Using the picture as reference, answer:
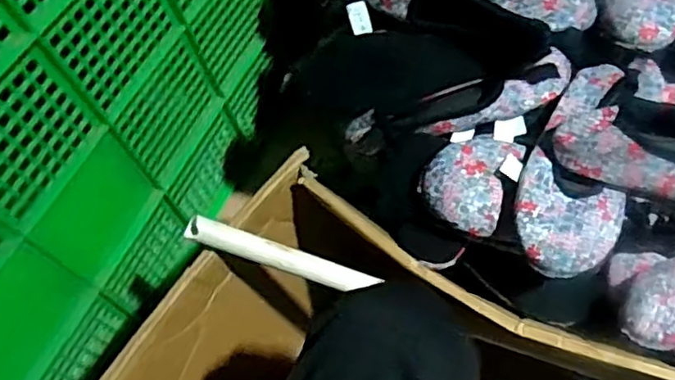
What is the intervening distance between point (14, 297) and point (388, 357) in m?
0.46

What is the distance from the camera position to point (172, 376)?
67.9 centimetres

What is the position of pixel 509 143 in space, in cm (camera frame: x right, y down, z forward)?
(18.3, -4.9, 63.3)

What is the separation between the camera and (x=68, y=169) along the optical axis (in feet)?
2.38

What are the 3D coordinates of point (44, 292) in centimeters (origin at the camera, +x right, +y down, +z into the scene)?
(-29.6, 10.7, 75.0)

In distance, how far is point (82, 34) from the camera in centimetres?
69.7

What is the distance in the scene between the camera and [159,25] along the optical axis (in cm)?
79.1

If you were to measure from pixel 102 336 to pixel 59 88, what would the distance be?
0.33m

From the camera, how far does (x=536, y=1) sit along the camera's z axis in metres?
0.59

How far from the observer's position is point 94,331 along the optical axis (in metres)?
0.84

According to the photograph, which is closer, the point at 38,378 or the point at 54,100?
the point at 54,100

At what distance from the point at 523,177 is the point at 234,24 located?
0.51 m

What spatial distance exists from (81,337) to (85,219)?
0.15 meters

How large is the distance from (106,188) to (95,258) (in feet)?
0.27

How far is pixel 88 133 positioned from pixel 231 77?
25.5 centimetres

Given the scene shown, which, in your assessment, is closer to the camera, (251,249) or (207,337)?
(251,249)

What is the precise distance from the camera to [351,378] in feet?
1.37

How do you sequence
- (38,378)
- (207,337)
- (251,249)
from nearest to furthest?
(251,249) → (207,337) → (38,378)

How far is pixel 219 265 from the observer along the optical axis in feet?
2.22

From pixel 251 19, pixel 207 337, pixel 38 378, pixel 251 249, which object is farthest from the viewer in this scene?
pixel 251 19

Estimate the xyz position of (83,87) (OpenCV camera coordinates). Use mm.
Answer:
(-250, -108, 717)

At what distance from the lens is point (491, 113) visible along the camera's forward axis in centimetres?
64.5
